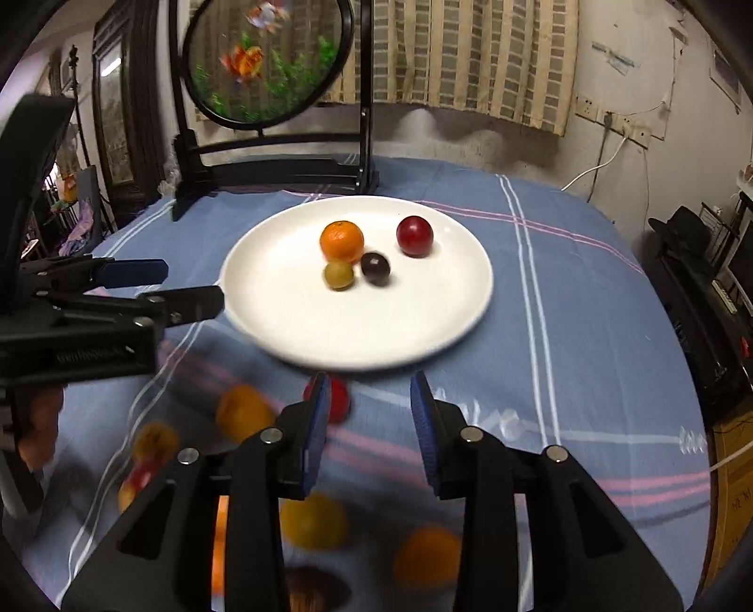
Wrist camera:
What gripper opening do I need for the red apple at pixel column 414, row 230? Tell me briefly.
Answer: Around 3.8 centimeters across.
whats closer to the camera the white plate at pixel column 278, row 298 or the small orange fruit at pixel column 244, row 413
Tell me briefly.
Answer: The nearer one is the small orange fruit.
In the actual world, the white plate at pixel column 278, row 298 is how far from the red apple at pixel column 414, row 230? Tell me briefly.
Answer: That's roughly 15.0 centimeters.
